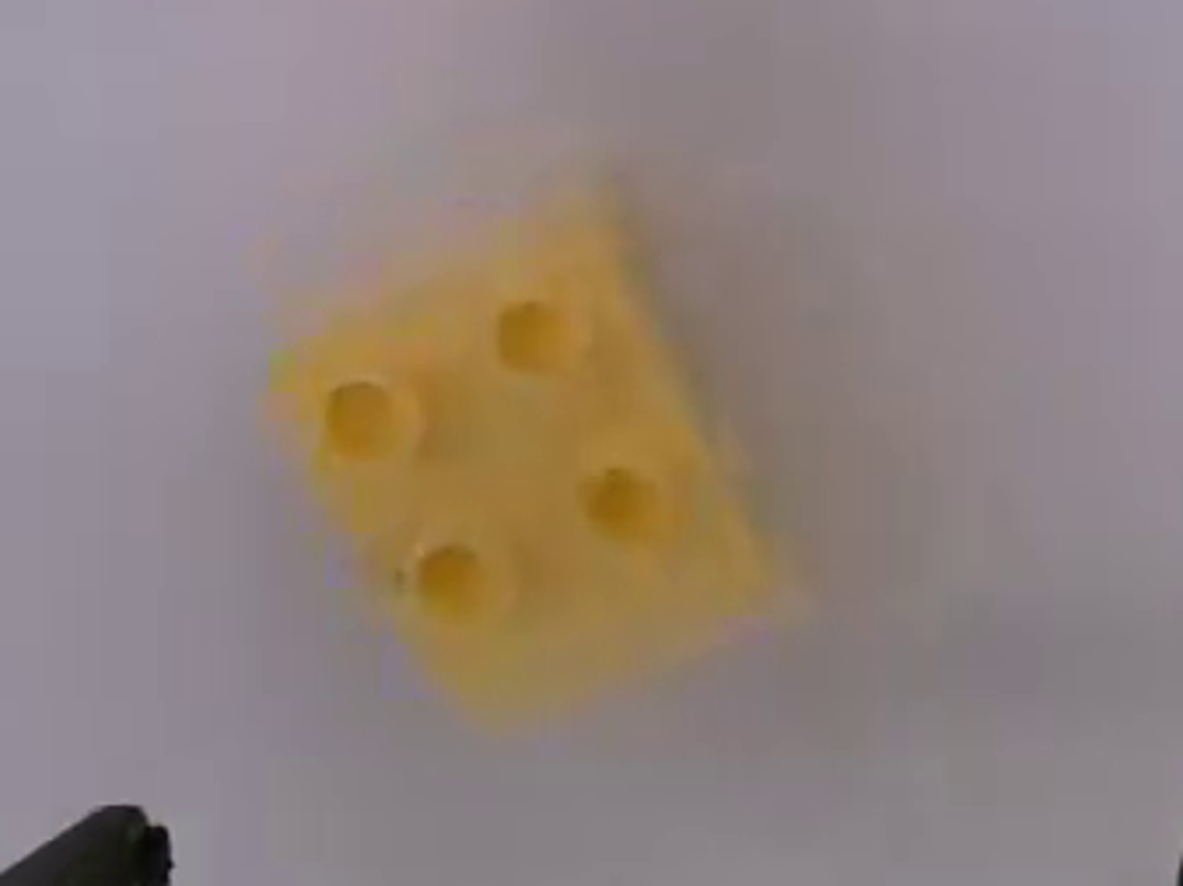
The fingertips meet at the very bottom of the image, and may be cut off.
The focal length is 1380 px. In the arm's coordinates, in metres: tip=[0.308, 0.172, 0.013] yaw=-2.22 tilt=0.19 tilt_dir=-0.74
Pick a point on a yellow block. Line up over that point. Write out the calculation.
Yellow block: pixel (495, 418)
Where the gripper would land: (670, 674)
Error right in the image ≈ -0.014 m
Error up in the image ≈ 0.026 m
Image right, in the arm's axes = (cos(yaw), sin(yaw)) = (cos(-2.22), sin(-2.22)) = (-0.605, -0.797)
Image up, in the arm's axes = (-sin(yaw), cos(yaw)) = (0.797, -0.605)
Move = error right × image right + error up × image up = -0.014 × (-0.605, -0.797) + 0.026 × (0.797, -0.605) = (0.029, -0.005) m
Target = tip + move = (0.308, 0.172) + (0.029, -0.005) = (0.337, 0.167) m
Length of the move = √(0.029² + (-0.005)²) = 0.029 m
Lined up already (within 0.02 m)? 0.029 ≥ 0.02, so no
